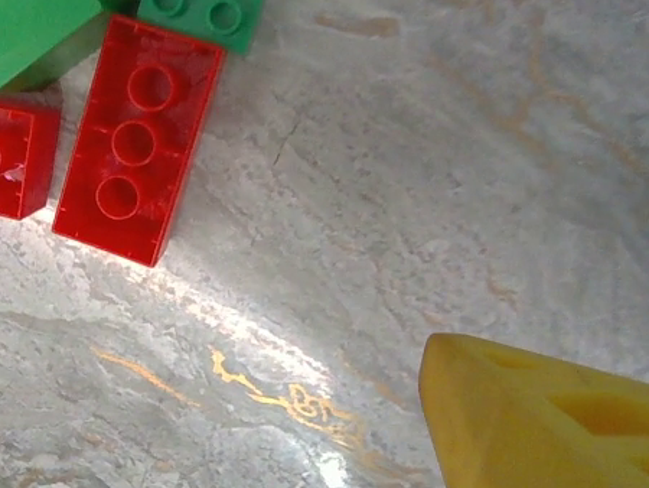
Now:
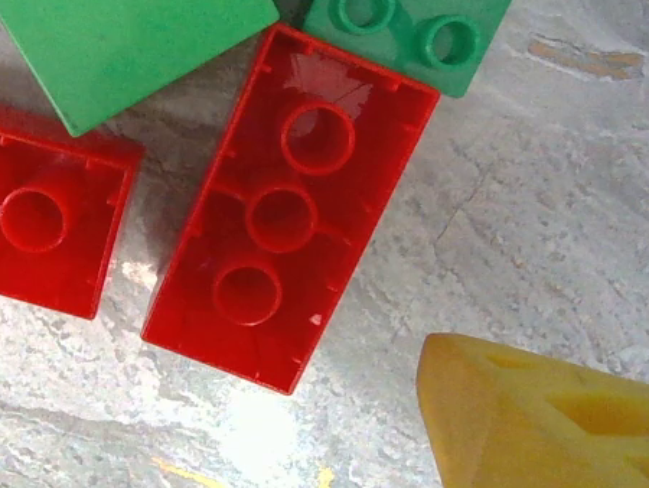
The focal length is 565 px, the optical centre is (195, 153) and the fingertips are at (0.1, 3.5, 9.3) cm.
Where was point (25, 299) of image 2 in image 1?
out of view
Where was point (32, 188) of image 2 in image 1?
out of view
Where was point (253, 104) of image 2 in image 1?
[105, 68]
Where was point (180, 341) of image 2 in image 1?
[77, 231]
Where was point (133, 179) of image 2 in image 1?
[48, 130]
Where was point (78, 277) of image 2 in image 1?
[10, 192]
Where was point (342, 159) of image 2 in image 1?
[167, 99]
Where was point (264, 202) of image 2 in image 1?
[120, 133]
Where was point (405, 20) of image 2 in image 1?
[196, 5]
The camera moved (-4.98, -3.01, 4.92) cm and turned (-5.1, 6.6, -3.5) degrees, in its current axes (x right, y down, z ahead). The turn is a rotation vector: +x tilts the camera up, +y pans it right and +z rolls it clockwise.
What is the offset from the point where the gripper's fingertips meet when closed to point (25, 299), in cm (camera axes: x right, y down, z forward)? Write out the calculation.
In image 1: out of view, so can't triangulate
Depth ≈ 10.6 cm
Right of the camera = (x − centre x) × depth / focal length = (25 − 195) × 10.6 / 565 = -3.2 cm
Down from the camera = (y − centre y) × depth / focal length = (299 − 153) × 10.6 / 565 = 2.7 cm
From the fingertips = (right, down, depth) − fingertips = (-3.2, 2.7, 10.6) − (0.1, 3.5, 9.3) = (-3.3, -0.8, 1.3) cm
Between the fingers? maybe
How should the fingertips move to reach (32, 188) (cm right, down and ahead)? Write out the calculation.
In image 1: out of view, so can't triangulate
Depth ≈ 10.3 cm
Right of the camera = (x − centre x) × depth / focal length = (32 − 195) × 10.3 / 565 = -3.0 cm
Down from the camera = (y − centre y) × depth / focal length = (188 − 153) × 10.3 / 565 = 0.6 cm
From the fingertips = (right, down, depth) − fingertips = (-3.0, 0.6, 10.3) − (0.1, 3.5, 9.3) = (-3.1, -2.9, 1.0) cm
Between the fingers? no
